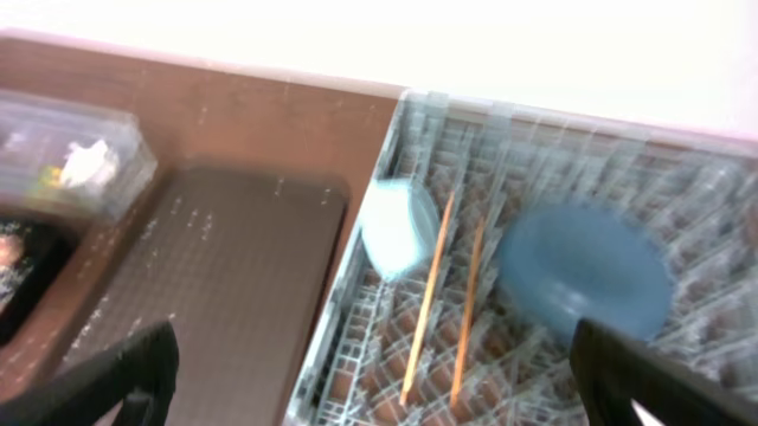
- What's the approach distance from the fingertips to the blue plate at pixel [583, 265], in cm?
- 28 cm.
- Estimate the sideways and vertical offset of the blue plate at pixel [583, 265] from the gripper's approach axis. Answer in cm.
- 22 cm to the right; 15 cm down.
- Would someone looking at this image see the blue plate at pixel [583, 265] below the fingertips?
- No.
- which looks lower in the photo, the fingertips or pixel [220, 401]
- Pixel [220, 401].
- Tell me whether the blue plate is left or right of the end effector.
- Right.
